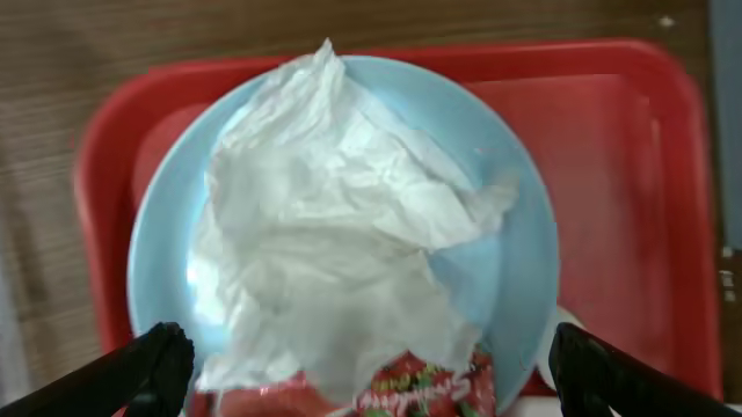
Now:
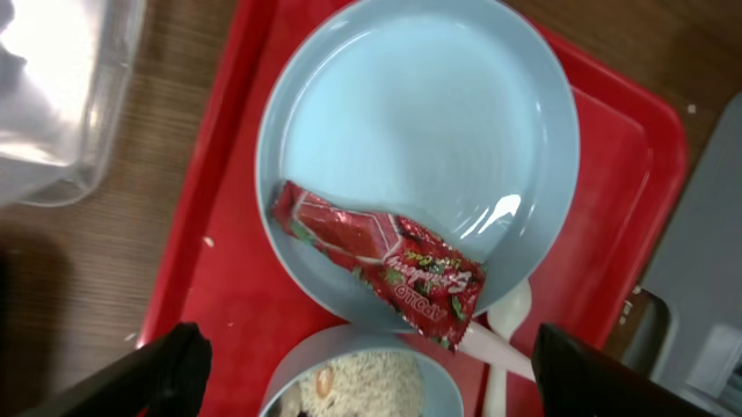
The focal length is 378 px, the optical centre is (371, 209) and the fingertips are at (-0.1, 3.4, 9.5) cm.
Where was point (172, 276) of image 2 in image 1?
out of view
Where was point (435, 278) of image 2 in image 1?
[427, 392]
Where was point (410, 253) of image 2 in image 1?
[381, 383]
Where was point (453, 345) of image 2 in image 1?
out of view
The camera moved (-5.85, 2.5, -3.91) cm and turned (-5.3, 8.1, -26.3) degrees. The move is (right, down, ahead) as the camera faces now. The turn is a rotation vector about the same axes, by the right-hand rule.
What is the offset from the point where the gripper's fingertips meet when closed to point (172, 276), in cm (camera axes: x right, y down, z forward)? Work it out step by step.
Match in image 1: out of view, so can't triangulate
Depth ≈ 18.6 cm
Right of the camera = (x − centre x) × depth / focal length = (172 − 371) × 18.6 / 378 = -9.8 cm
Down from the camera = (y − centre y) × depth / focal length = (276 − 209) × 18.6 / 378 = 3.3 cm
Offset = (right, down, depth) − fingertips = (-9.8, 3.3, 18.6) − (-0.1, 3.4, 9.5) = (-9.7, -0.1, 9.1) cm
Is that point where the fingertips would close? no
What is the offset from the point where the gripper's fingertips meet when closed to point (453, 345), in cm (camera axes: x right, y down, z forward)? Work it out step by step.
Match in image 1: out of view, so can't triangulate
Depth ≈ 21.0 cm
Right of the camera = (x − centre x) × depth / focal length = (453 − 371) × 21.0 / 378 = 4.6 cm
Down from the camera = (y − centre y) × depth / focal length = (345 − 209) × 21.0 / 378 = 7.6 cm
Offset = (right, down, depth) − fingertips = (4.6, 7.6, 21.0) − (-0.1, 3.4, 9.5) = (4.7, 4.2, 11.5) cm
Is that point where the fingertips would close? no
